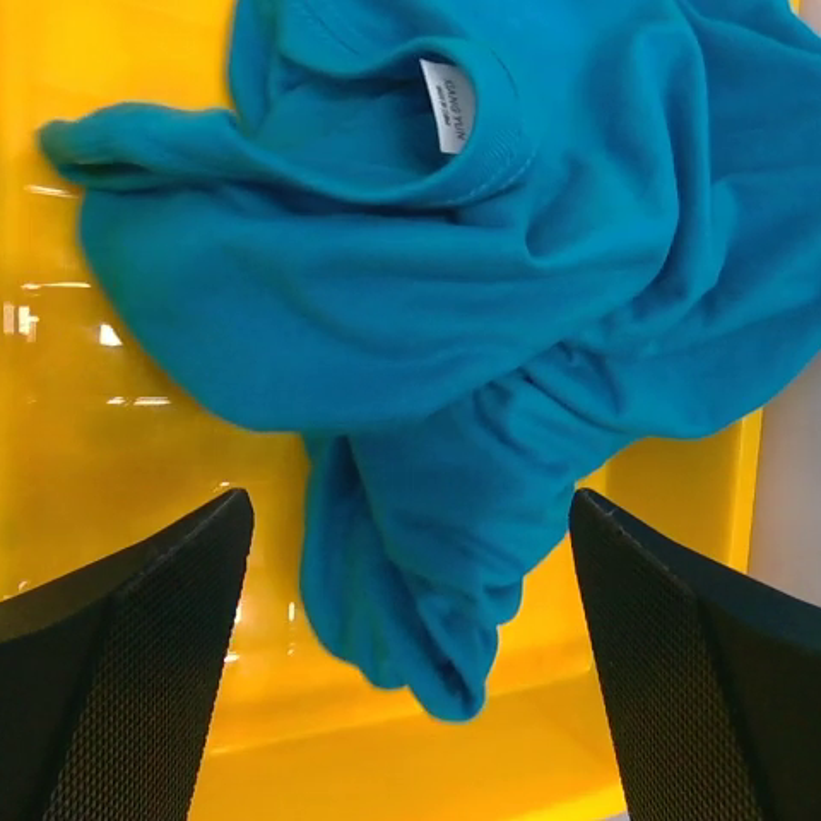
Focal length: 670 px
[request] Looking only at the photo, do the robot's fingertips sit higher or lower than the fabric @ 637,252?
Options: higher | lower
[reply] lower
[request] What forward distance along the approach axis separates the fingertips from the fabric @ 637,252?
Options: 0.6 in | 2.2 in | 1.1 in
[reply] 2.2 in
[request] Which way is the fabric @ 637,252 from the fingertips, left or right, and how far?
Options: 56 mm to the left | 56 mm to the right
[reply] 56 mm to the right
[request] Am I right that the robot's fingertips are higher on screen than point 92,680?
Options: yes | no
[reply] yes
